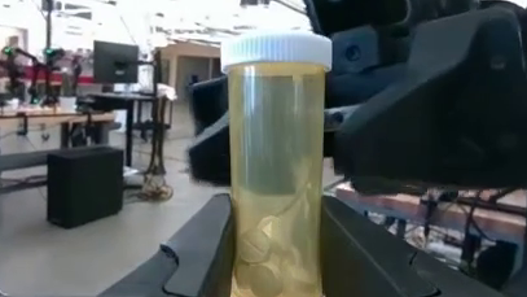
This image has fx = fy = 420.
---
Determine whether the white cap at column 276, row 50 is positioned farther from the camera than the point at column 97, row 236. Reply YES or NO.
NO.

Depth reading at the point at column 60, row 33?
15.5 ft.

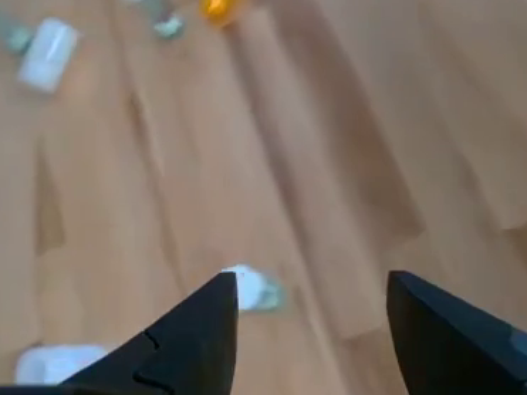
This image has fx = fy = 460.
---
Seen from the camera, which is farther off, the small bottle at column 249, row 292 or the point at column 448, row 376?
The small bottle at column 249, row 292.

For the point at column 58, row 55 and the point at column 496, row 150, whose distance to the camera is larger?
The point at column 58, row 55.

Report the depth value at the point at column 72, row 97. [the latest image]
1.4 ft.

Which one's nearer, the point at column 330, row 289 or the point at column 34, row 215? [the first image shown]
The point at column 330, row 289.

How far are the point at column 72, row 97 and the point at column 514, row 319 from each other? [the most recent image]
1.3 ft.

